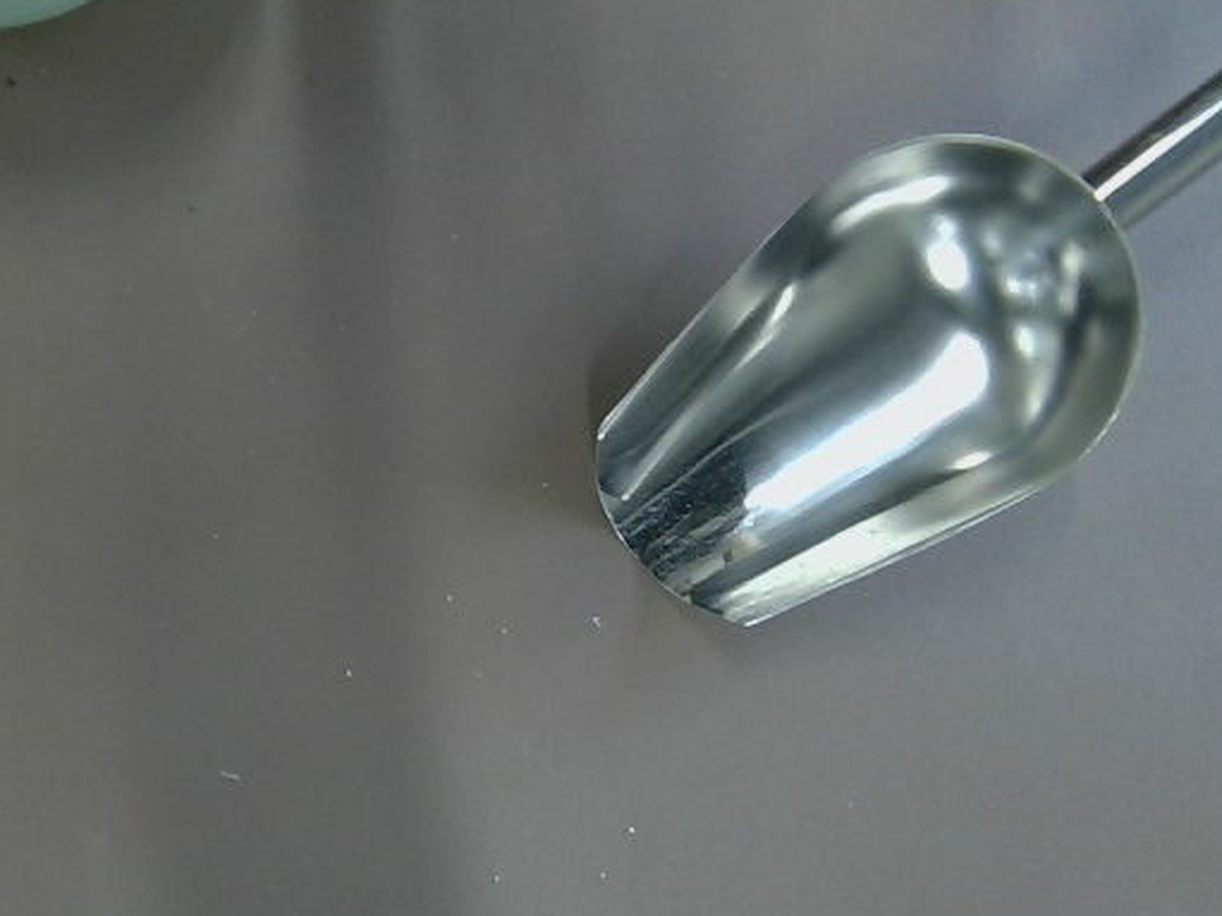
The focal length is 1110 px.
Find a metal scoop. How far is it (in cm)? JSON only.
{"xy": [871, 379], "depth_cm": 29.7}
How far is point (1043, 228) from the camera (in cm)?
28.5
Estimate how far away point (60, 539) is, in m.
0.328
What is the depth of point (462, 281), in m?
0.324
